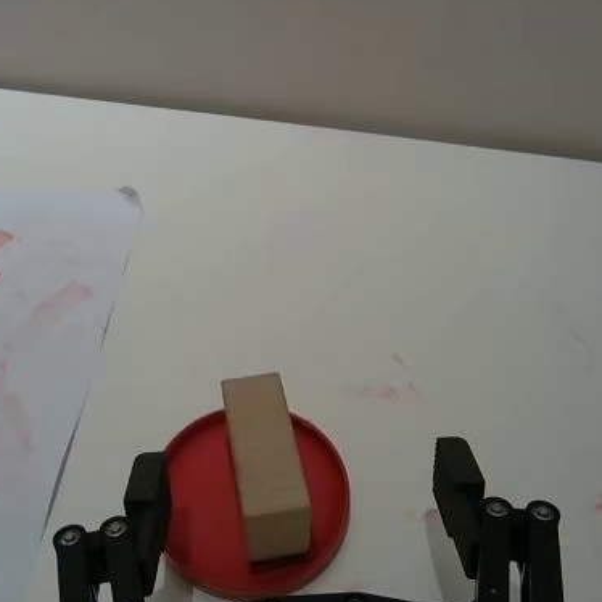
The depth of the stamp is 6.9in.
In reality, the stamp is 0.7in wide.
In real life, the stamp is about 2.1in long.
